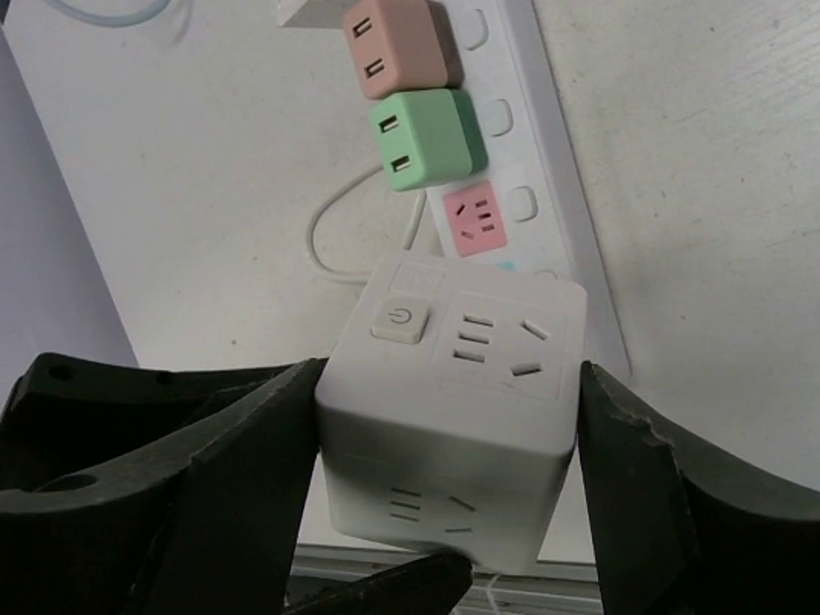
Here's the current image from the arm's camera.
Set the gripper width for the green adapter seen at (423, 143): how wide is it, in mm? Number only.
49
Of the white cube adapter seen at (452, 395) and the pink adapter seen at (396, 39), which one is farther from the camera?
pink adapter
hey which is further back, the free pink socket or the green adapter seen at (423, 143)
free pink socket
